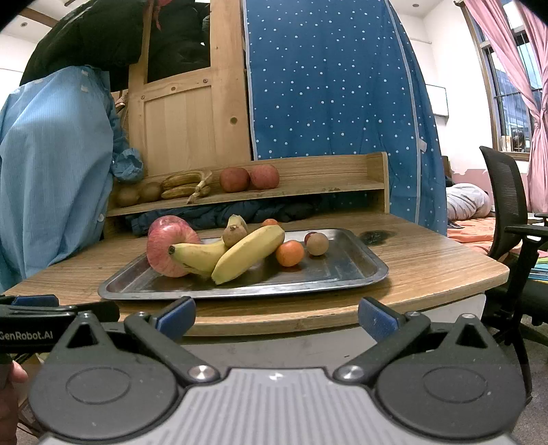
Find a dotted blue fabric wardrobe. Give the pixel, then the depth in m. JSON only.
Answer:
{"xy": [336, 85], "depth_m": 0.551}

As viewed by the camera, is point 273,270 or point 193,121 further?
point 193,121

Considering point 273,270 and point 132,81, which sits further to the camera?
point 132,81

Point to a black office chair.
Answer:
(510,219)

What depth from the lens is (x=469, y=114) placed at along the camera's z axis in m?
2.150

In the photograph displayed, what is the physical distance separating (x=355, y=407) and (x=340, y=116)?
65.7 cm

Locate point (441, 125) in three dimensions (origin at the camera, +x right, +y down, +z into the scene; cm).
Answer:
(225.5, -153.5, 267.8)

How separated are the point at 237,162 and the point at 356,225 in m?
0.343

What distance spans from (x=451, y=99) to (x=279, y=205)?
3463mm

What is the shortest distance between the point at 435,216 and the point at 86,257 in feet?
2.651

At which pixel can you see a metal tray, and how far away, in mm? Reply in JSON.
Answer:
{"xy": [362, 263], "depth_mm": 258}

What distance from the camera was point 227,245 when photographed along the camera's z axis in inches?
11.25

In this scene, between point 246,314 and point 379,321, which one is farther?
point 246,314

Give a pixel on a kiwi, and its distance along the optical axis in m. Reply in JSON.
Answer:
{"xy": [234, 233], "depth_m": 0.291}

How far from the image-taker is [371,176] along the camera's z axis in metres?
0.586

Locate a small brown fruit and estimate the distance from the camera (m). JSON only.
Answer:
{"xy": [317, 244], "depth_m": 0.303}

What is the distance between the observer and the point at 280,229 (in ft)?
0.973

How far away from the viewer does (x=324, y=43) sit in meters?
0.507

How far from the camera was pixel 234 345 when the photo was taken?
7.35 inches

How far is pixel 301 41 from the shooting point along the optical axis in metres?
0.508

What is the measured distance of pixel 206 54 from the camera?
0.590 meters

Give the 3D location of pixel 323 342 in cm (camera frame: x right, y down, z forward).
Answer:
(3.7, 8.2, 18.4)
